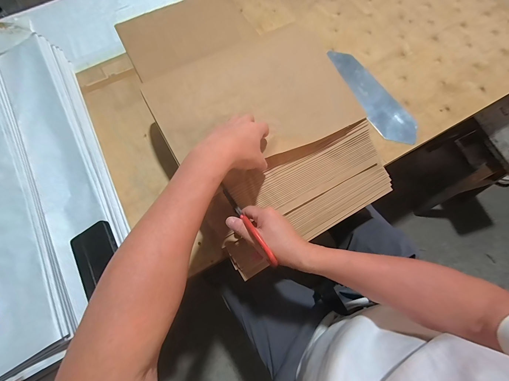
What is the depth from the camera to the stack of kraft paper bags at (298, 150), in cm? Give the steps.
Edges: (221, 51), (318, 236)
Actual size across the view ≈ 41.4 cm
Size in the image = sqrt((318 - 221)^2 + (236 - 51)^2) = 209 px
Focal length ≈ 230 px
Distance from the camera = focal length * actual size / size in the image = 230 * 41.4 / 209 = 45.6 cm
